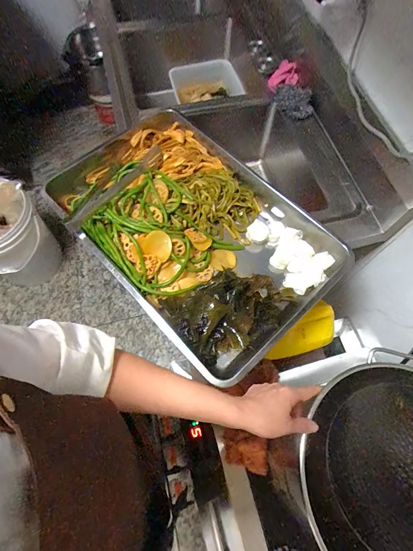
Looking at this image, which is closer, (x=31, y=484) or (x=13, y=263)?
(x=31, y=484)

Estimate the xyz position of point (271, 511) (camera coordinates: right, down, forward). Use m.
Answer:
(0.128, 0.459, 0.590)

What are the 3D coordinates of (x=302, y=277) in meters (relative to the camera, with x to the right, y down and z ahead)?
(0.198, 0.005, 0.625)

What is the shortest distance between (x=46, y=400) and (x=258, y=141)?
1015 mm

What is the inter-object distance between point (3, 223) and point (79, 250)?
0.34 metres

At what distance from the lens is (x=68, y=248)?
61.67 inches

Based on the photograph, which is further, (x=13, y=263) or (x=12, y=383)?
(x=13, y=263)

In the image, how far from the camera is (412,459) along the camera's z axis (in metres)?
0.43

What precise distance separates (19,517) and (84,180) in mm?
711

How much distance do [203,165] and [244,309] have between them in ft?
1.23

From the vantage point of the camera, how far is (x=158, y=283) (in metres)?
0.64

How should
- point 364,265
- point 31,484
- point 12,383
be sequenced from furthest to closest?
point 364,265 → point 12,383 → point 31,484

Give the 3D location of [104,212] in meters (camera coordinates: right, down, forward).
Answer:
(-0.220, -0.136, 0.648)

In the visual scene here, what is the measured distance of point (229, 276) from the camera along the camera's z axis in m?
0.61

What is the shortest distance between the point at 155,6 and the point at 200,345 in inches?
51.83

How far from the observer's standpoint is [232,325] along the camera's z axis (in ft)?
1.90

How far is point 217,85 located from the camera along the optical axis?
129.5 centimetres

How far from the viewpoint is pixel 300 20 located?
87.6 centimetres

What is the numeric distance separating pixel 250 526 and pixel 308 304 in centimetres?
48.5

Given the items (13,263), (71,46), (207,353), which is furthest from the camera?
(71,46)

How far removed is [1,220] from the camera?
4.347ft

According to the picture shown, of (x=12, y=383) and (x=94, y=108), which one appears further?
(x=94, y=108)
